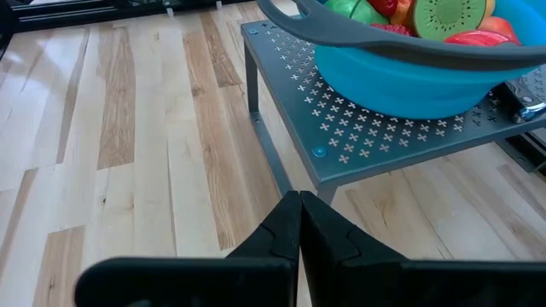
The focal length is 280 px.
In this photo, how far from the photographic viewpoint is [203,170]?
352 millimetres

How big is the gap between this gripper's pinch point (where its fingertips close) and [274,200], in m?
0.220

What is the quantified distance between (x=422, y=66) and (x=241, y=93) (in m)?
0.329

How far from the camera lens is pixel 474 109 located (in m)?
0.221

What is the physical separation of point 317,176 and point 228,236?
158 mm

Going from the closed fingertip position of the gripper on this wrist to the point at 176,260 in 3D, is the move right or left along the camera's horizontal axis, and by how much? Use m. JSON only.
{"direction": "left", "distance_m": 0.023}

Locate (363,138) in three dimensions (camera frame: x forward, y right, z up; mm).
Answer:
(203, 66, 12)

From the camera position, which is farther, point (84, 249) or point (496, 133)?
point (84, 249)

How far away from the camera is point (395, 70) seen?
156mm

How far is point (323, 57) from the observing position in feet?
0.688

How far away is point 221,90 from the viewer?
447 millimetres

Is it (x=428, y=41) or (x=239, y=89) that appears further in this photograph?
(x=239, y=89)

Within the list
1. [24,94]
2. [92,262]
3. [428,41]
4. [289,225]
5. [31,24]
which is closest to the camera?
[289,225]

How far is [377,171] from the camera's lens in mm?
194

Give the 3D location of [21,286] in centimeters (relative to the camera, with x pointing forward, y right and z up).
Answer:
(26.7, -24.5, -12.8)

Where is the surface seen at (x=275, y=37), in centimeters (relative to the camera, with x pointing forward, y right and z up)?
(28.8, 0.1, 12.2)

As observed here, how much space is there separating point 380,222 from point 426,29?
20.1 centimetres

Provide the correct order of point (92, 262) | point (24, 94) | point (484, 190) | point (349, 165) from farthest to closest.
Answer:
point (24, 94) → point (484, 190) → point (92, 262) → point (349, 165)

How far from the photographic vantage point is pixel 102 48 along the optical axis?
0.523m

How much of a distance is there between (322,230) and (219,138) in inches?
12.92

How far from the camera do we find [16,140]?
1.253 ft

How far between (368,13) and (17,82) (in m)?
0.560

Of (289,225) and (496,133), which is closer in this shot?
(289,225)

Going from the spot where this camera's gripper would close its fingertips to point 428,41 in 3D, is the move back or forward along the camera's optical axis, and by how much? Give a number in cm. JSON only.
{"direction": "forward", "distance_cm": 2.1}

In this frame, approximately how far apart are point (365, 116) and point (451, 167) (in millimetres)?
213

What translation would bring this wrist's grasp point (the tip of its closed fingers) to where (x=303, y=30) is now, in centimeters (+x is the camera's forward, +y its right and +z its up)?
(3.2, 0.4, 8.2)

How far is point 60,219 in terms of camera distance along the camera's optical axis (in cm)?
31.0
